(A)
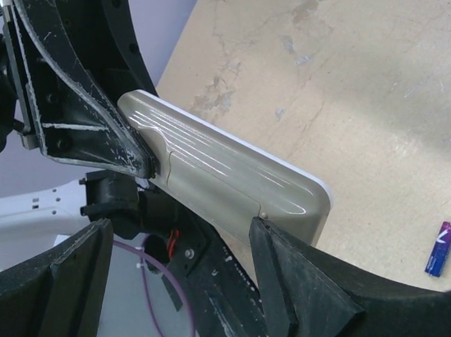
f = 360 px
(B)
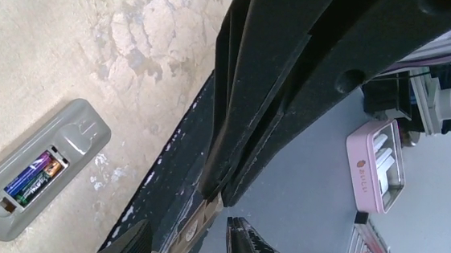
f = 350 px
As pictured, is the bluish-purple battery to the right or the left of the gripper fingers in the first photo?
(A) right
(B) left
A
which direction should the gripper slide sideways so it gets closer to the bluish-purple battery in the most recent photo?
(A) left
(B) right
A
